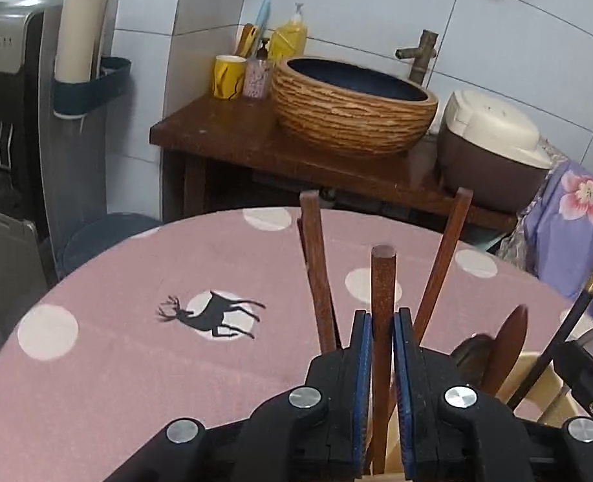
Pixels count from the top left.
estimated depth of the surface at (x=207, y=445) (mm) = 73
estimated depth of the surface at (x=492, y=43) (mm) = 930
estimated depth of the surface at (x=423, y=358) (mm) = 93
estimated depth of the surface at (x=250, y=181) (mm) = 996
estimated depth of the surface at (x=96, y=478) (mm) = 235
estimated depth of the surface at (x=409, y=198) (mm) = 738
sensor-to-surface at (x=449, y=420) distance (mm) = 71
true distance the surface at (x=250, y=181) to the surface at (x=492, y=43) (mm) = 782
